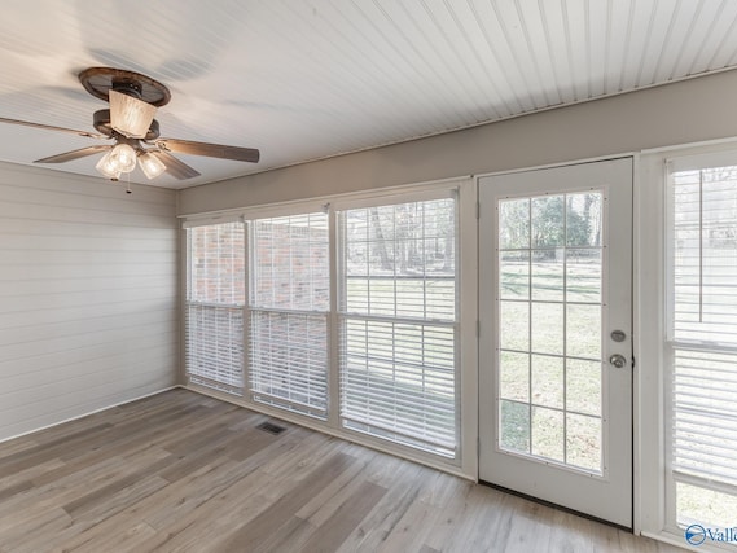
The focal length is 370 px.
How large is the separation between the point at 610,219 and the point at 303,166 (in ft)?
8.04

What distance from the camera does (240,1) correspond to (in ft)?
4.32

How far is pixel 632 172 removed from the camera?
216 cm

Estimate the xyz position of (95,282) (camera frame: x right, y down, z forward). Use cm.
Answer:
(-289, 7, 373)

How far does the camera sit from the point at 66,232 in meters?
3.52

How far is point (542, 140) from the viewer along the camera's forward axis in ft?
7.91

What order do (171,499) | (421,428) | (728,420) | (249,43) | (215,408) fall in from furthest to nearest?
(215,408), (421,428), (171,499), (728,420), (249,43)

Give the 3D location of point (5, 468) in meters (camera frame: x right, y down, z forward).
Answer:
(-2.80, 1.48, 2.70)

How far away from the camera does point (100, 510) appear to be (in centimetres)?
225

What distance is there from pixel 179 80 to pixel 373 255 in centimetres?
177

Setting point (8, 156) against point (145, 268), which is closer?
point (8, 156)

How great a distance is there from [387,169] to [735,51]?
6.40 feet

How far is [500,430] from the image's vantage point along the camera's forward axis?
256 centimetres

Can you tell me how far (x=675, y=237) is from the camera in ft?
6.83

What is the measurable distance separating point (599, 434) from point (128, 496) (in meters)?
3.05

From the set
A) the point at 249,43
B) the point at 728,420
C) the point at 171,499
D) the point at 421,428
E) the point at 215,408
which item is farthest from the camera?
the point at 215,408

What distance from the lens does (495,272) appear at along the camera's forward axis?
2.56m

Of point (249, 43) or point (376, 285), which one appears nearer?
point (249, 43)

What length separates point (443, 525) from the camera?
221cm

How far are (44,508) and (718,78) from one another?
4.62m

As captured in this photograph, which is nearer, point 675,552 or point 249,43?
point 249,43

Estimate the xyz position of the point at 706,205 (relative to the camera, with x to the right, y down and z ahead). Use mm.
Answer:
(1761, -372, 2010)

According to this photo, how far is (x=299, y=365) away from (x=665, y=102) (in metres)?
3.25
